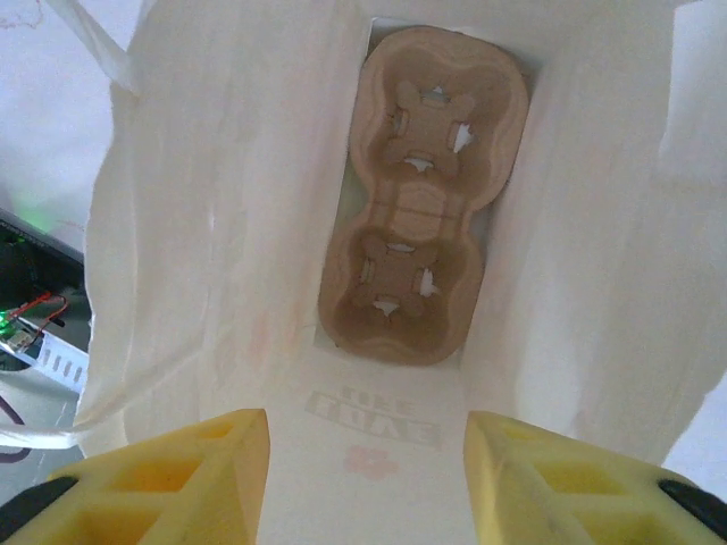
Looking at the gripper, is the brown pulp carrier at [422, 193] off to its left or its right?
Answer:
right
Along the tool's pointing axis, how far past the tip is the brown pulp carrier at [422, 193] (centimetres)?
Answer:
21 centimeters
